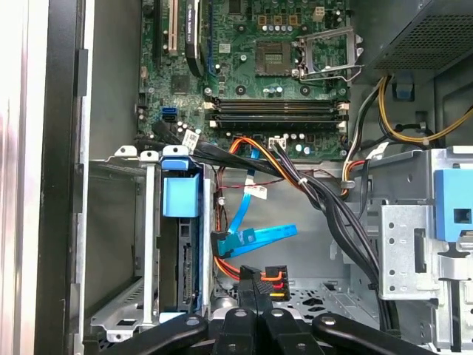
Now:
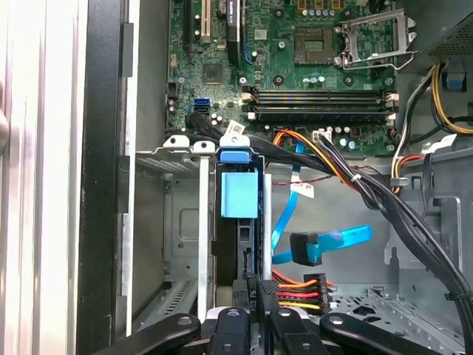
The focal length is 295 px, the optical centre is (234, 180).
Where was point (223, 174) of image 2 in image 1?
[165, 179]
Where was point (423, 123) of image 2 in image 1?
[376, 130]
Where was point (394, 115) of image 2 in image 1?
[343, 123]
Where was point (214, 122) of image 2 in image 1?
[180, 129]
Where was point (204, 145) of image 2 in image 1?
[149, 154]
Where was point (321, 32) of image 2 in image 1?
[280, 46]
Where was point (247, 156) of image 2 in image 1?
[186, 164]
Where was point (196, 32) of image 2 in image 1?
[164, 47]
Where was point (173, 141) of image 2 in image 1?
[123, 151]
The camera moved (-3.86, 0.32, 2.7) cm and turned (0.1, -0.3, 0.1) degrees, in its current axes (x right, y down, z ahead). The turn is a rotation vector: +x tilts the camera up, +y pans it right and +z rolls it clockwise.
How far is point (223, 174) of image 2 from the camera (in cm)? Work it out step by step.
Match in image 1: (165, 179)
Lens distortion: small
Without the rotation = (165, 179) rotated by (-0.1, 0.3, -0.1) degrees = (167, 180)
Parallax in x = 167 - 223 = -56 px
Pixels from centre = 167 - 234 = -67 px
Depth = (focal length * move right - pixels from centre * move ahead) / parallax = (295 * (-3.86) - (-67) * 2.7) / (-56) = (-1138.7 - (-180.9)) / (-56) = -957.8 / (-56) = 17.1 cm
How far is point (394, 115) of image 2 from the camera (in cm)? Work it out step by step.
Match in image 1: (343, 123)
Lens distortion: small
Without the rotation = (343, 123) rotated by (-0.1, 0.3, -0.1) degrees = (345, 123)
Parallax in x = 345 - 394 = -49 px
Pixels from centre = 345 - 234 = 111 px
Depth = (focal length * move right - pixels from centre * move ahead) / parallax = (295 * (-3.86) - 111 * 2.7) / (-49) = (-1138.7 - 299.7) / (-49) = -1438.4 / (-49) = 29.4 cm
